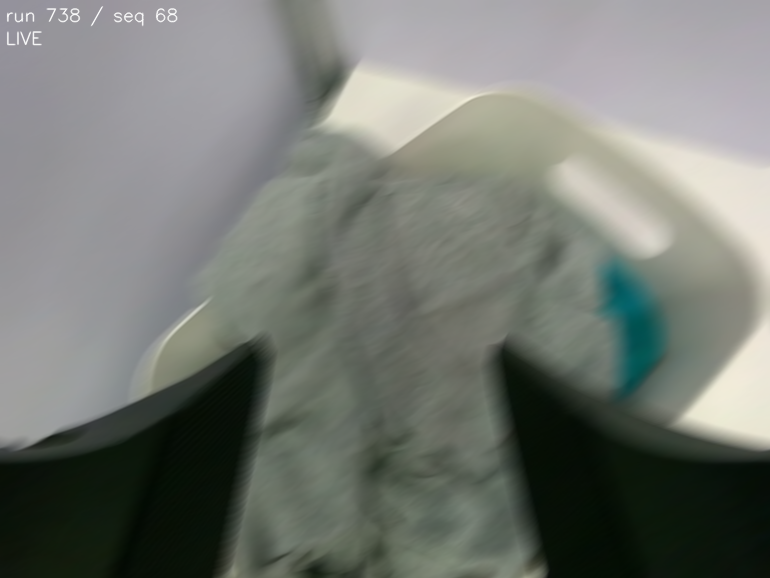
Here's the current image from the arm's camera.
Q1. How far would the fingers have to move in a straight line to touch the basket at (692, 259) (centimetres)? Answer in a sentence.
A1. Measured from the fingertips, the basket at (692, 259) is 21.3 centimetres away.

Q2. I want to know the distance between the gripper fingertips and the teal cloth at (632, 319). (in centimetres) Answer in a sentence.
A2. The separation between the fingertips and the teal cloth at (632, 319) measures 22.9 centimetres.

